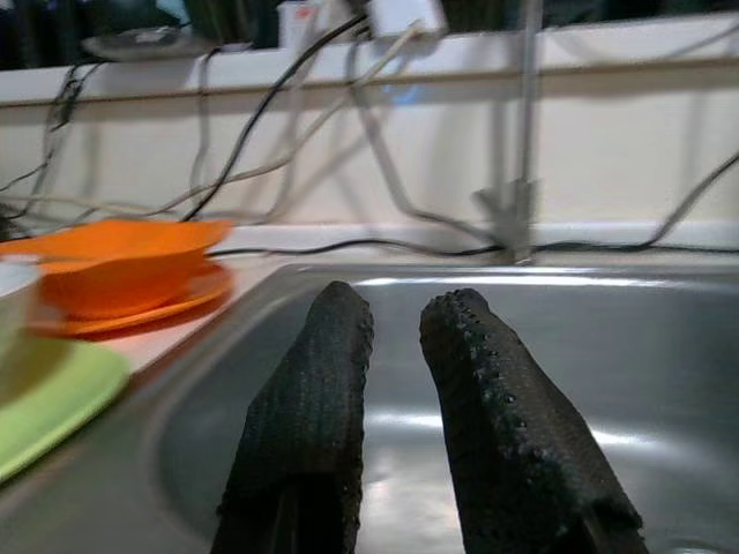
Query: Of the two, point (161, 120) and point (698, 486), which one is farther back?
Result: point (161, 120)
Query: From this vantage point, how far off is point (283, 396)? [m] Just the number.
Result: 0.066
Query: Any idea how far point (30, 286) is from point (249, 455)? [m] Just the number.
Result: 0.249
